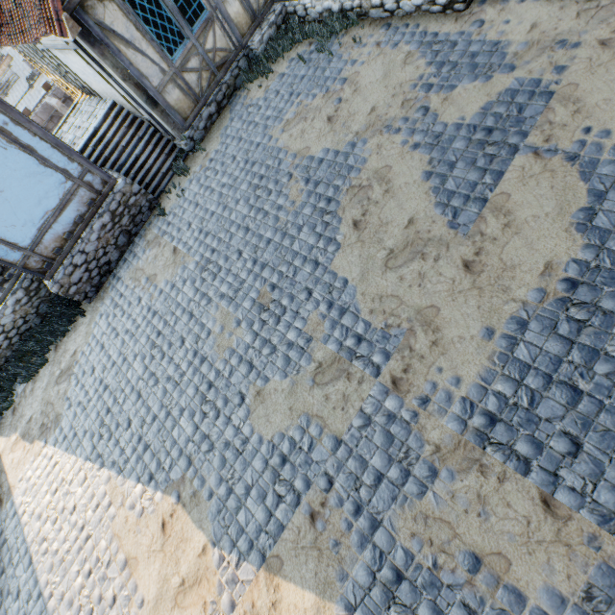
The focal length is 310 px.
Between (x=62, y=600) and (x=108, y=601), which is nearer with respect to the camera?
(x=108, y=601)

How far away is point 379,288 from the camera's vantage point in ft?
16.3

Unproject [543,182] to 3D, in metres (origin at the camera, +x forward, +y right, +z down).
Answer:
(4.40, 3.38, -1.80)

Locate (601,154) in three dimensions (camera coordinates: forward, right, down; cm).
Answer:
(420, 401, -209)

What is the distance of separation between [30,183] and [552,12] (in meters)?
10.4

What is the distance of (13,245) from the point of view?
681 cm

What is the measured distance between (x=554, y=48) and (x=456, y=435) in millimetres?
6258

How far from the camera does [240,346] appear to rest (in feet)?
18.9

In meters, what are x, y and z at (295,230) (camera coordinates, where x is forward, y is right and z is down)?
(6.09, -0.24, -1.53)

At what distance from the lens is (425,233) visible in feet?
16.1

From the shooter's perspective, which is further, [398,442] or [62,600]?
[62,600]

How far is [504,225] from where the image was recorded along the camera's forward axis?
4445 millimetres

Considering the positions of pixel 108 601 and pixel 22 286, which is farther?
pixel 22 286

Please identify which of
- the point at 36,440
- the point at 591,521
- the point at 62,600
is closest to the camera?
the point at 591,521

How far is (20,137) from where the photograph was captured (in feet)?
20.3

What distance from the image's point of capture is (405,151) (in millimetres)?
5559

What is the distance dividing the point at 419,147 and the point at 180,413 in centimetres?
659

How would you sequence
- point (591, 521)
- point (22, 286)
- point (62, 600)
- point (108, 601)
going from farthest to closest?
point (22, 286)
point (62, 600)
point (108, 601)
point (591, 521)

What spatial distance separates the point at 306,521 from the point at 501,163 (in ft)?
19.9

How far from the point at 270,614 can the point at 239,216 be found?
685cm

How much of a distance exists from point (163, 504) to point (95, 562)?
184 cm

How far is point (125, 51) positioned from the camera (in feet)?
21.7

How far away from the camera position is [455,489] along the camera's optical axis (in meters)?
3.74
